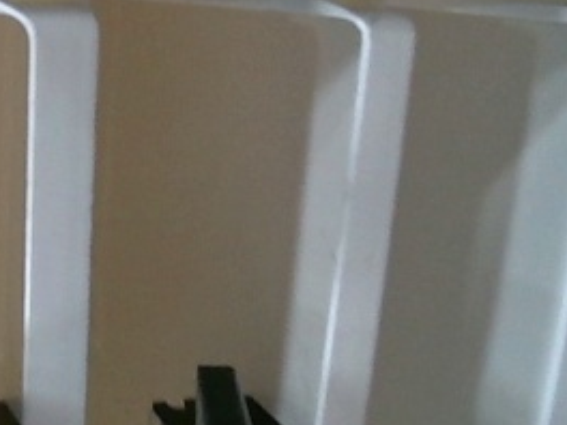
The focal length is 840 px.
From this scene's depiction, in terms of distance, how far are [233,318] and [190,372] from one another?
0.075 ft

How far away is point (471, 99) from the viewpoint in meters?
0.24

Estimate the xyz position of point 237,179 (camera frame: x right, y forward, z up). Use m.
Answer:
(-0.012, 0.206, 0.008)

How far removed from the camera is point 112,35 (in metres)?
0.21

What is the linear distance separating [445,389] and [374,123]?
0.362ft

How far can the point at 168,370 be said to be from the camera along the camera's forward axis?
0.23 metres

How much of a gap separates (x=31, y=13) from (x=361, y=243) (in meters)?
0.08

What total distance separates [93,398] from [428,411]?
98 mm

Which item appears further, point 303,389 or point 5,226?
point 5,226

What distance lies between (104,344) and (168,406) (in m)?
0.04

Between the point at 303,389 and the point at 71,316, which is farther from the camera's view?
the point at 303,389

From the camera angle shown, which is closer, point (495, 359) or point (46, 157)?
point (46, 157)

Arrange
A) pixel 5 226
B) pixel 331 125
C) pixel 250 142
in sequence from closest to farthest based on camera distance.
pixel 331 125
pixel 250 142
pixel 5 226

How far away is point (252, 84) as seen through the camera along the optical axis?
19.7 cm

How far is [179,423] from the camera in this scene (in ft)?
0.64

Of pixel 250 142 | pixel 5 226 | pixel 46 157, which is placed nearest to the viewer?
pixel 46 157

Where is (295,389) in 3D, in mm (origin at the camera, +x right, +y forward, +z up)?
(2, 198, -40)

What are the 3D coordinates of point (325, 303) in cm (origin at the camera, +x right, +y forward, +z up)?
(0.8, 18.3, -1.9)

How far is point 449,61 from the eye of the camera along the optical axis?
23.7 centimetres

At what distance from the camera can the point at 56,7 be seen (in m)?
0.13

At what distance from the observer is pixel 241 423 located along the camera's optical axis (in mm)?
141

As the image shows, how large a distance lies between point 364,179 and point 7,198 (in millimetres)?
104

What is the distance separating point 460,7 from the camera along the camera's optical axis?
187 millimetres
